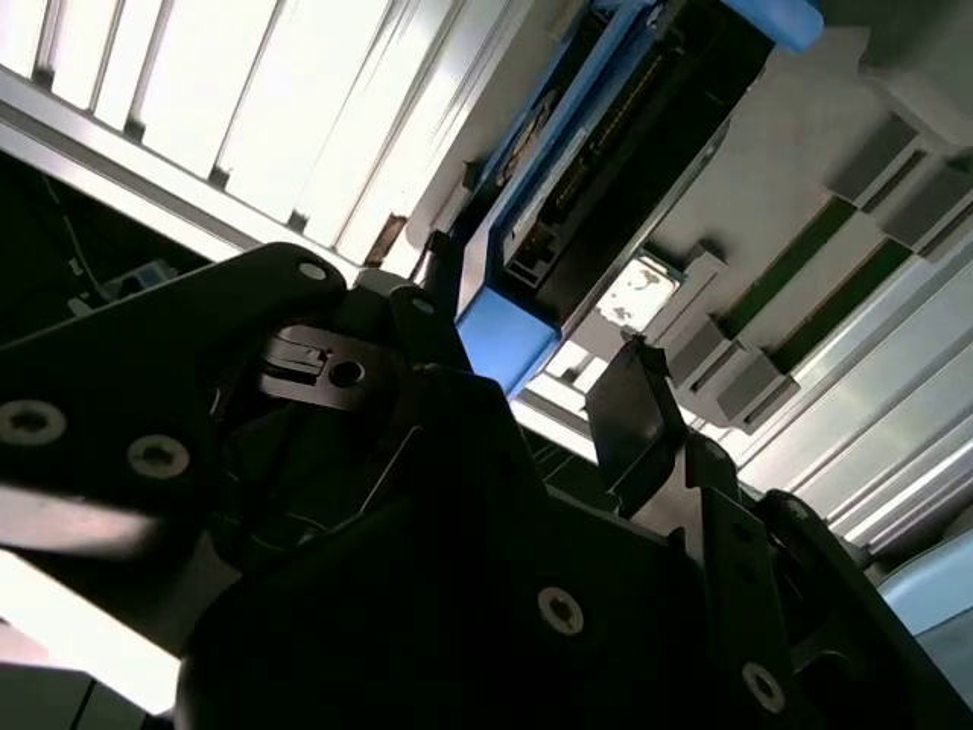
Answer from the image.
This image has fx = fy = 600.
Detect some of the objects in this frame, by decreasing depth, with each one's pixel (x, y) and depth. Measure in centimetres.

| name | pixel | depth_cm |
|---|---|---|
| light blue plastic part | [937, 586] | 34.8 |
| light blue plastic part | [505, 344] | 13.6 |

